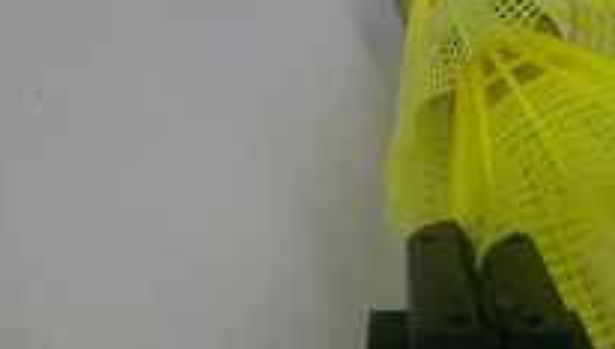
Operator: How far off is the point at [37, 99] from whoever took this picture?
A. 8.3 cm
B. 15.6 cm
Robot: B
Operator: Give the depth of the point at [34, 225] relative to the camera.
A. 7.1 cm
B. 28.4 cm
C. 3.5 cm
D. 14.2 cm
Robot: D
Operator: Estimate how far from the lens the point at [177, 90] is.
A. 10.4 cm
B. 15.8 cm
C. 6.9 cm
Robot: B
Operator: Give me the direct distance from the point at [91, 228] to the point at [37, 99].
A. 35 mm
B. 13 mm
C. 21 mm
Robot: A
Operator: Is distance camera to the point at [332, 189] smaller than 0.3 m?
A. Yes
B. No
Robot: A
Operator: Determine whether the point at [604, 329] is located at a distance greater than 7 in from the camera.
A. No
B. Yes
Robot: A
